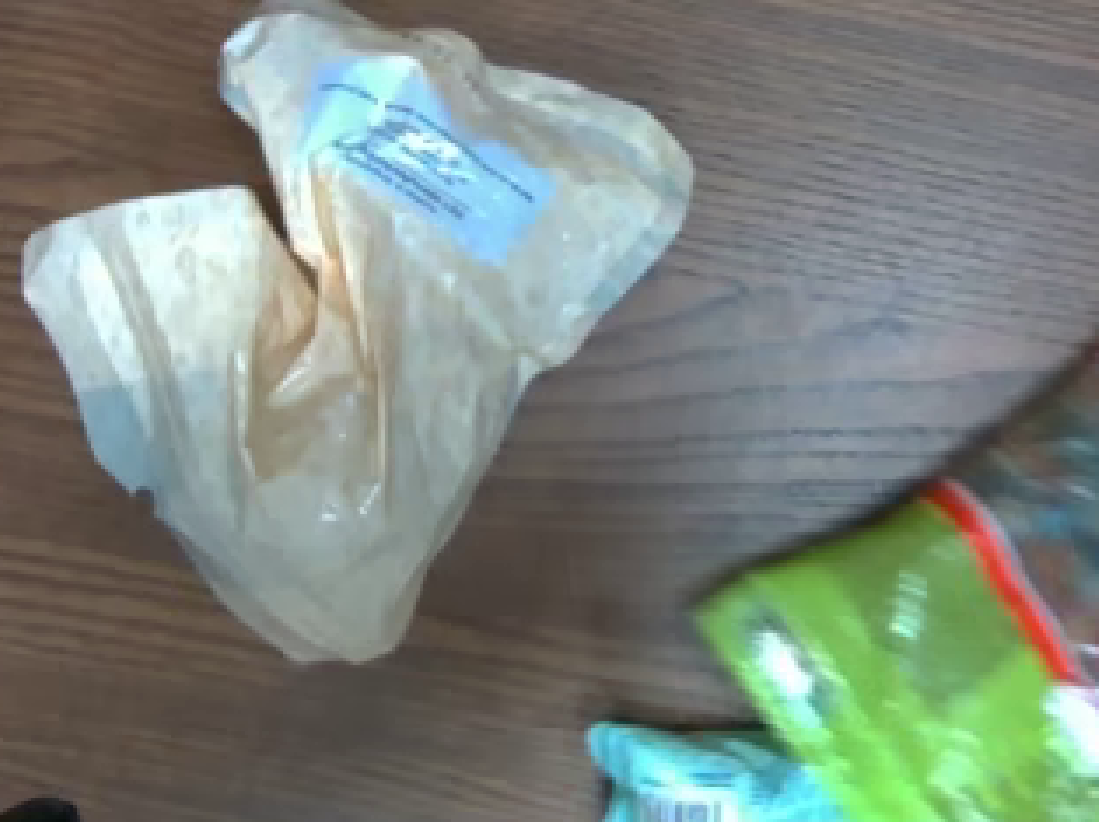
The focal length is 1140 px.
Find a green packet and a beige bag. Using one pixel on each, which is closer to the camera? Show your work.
Green packet: at (1013, 655), depth ~ 34.8 cm
Beige bag: at (299, 376), depth ~ 30.4 cm
Comparison: 30.4 < 34.8
Closer to the camera: beige bag
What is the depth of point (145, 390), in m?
0.300
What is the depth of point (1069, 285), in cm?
37.8
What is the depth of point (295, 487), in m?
0.314
